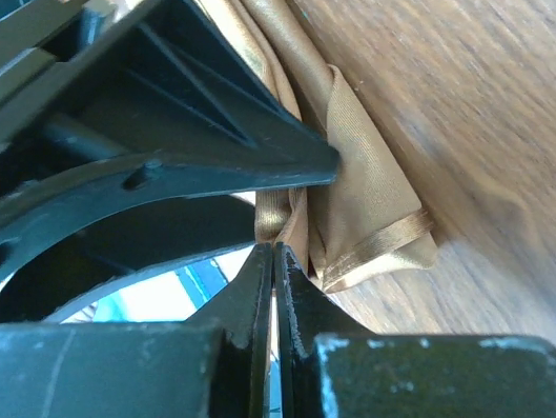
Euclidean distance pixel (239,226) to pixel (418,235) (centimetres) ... 7.2
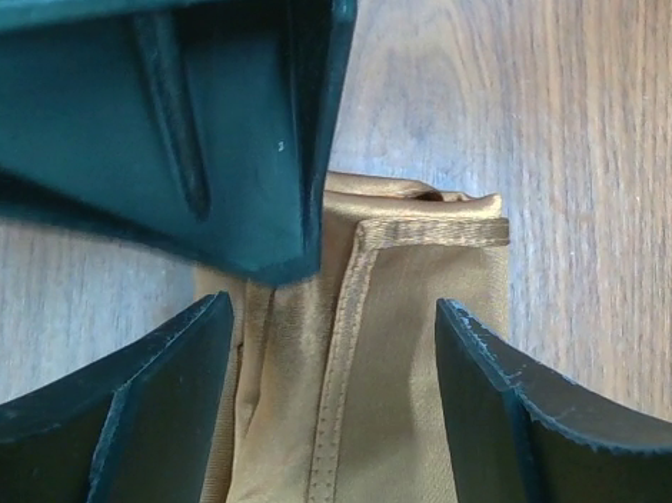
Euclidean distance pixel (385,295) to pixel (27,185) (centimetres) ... 10.2
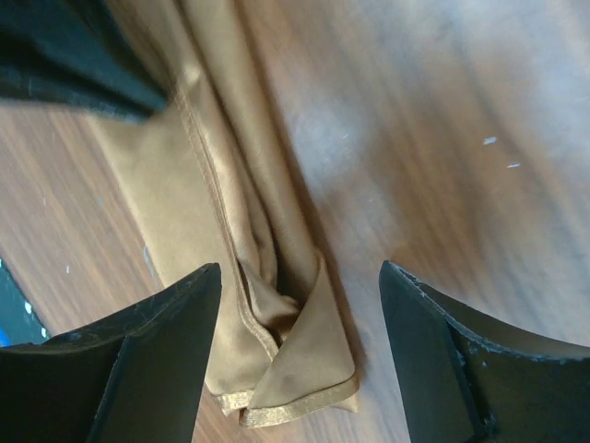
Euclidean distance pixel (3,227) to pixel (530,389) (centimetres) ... 33.4
